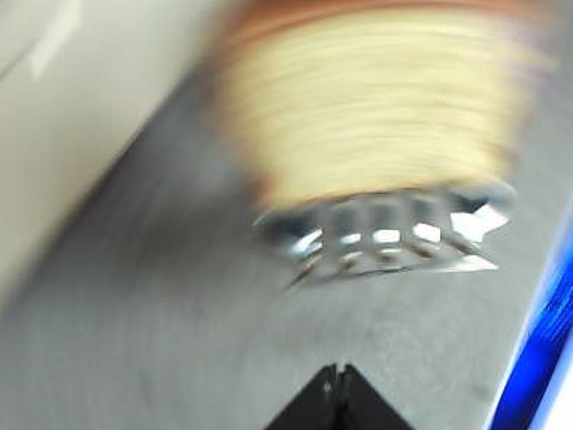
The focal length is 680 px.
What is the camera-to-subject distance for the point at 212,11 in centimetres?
31.0

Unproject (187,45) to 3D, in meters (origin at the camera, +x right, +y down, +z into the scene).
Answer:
(-0.044, -0.075, 0.310)

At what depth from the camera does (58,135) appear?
271 mm

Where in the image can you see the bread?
(379, 76)

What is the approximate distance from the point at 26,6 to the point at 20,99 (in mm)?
37

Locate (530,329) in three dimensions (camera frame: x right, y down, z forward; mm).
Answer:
(114, 54, 309)

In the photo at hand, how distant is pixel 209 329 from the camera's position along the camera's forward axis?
32.6 centimetres

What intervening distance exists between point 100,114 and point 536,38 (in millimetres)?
209

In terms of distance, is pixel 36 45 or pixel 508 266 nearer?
pixel 36 45

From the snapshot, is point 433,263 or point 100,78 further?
point 433,263

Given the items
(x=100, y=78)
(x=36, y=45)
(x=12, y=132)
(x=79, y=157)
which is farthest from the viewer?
(x=79, y=157)

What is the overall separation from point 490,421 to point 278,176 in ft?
0.50

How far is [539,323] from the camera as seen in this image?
309mm

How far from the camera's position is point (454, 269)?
0.32 m

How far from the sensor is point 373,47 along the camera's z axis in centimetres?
26.0

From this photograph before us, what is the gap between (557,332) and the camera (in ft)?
1.01

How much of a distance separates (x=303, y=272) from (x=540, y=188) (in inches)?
4.76

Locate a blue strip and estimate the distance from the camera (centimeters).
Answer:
(566, 311), 30.9 centimeters

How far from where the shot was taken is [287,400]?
31.6 cm
